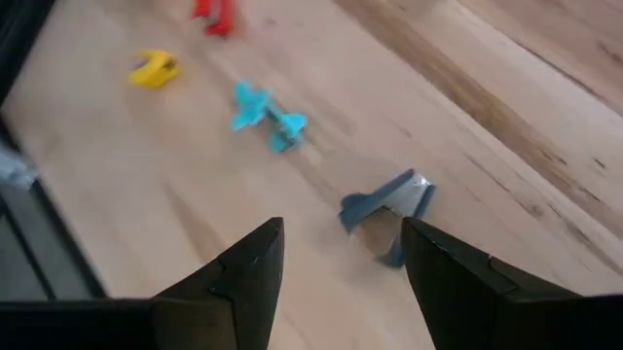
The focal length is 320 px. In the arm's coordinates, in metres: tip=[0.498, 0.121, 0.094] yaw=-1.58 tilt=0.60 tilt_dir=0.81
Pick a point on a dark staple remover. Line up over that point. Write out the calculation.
Dark staple remover: pixel (405, 197)
Going straight down, the gripper lands at: (401, 212)
Gap right in the picture ≈ 0.003 m
Gap up in the picture ≈ 0.009 m
Picture right, in the arm's axes = (cos(yaw), sin(yaw)) = (cos(-1.58), sin(-1.58)) = (-0.009, -1.000)
Picture up, in the arm's axes = (-sin(yaw), cos(yaw)) = (1.000, -0.009)
Move = gap right × picture right + gap up × picture up = 0.003 × (-0.009, -1.000) + 0.009 × (1.000, -0.009) = (0.009, -0.003) m
New position = tip + move = (0.498, 0.121) + (0.009, -0.003) = (0.507, 0.118) m
Length of the move = √(0.009² + (-0.003)²) = 0.009 m
Lined up to begin with (within 0.02 m)? 0.009 < 0.02, so yes
